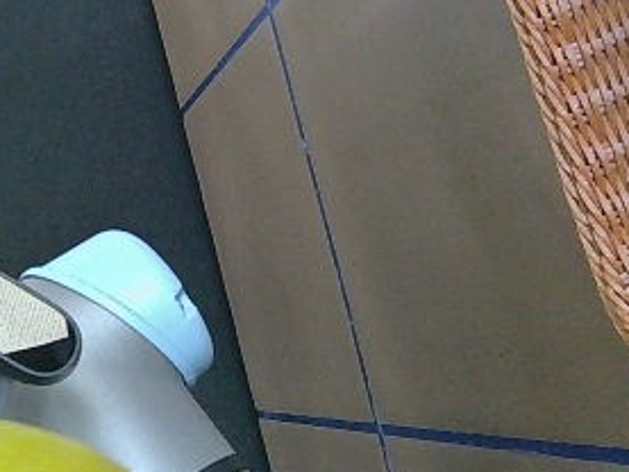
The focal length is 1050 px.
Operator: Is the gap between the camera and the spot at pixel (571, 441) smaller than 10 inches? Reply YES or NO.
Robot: NO
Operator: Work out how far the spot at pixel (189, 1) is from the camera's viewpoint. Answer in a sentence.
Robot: I'd estimate 48.1 inches.
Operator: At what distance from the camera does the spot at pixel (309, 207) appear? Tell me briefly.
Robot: Approximately 39.6 inches.
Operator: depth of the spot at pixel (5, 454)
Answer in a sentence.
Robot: I'd say 4.9 inches.
